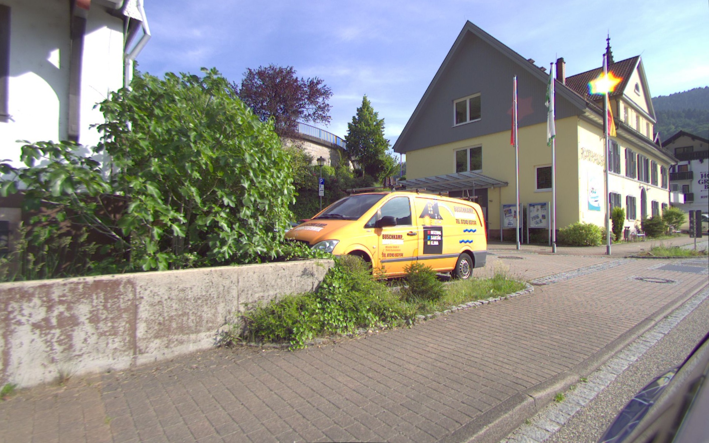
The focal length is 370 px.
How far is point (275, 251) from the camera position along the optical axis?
5.06m

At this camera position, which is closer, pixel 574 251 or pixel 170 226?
pixel 170 226

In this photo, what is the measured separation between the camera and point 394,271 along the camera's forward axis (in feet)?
22.2

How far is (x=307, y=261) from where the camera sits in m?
4.64

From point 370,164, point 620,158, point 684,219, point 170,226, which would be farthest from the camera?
point 370,164

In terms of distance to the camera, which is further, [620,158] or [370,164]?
[370,164]

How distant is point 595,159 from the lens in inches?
808

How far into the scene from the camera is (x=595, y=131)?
20.6m

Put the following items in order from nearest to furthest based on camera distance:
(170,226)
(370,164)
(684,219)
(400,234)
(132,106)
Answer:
(170,226) → (132,106) → (400,234) → (684,219) → (370,164)

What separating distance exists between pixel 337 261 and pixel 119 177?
2.94m

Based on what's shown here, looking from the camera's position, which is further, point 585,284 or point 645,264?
point 645,264

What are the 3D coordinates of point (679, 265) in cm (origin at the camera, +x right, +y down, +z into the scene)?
(1029, 145, 1143)

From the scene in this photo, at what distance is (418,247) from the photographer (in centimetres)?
715

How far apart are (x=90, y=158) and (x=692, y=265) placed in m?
15.2

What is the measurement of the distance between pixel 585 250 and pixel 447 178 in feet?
27.5

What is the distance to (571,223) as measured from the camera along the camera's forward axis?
19.3 metres

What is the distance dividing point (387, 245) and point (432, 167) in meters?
21.0

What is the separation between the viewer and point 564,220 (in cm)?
1971

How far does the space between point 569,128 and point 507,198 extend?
487 centimetres

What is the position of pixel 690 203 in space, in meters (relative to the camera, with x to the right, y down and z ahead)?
(46.52, -1.84, 50.08)

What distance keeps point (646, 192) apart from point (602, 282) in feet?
87.1

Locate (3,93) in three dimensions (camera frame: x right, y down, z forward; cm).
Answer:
(-473, -163, 501)

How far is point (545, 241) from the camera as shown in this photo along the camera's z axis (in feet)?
65.2
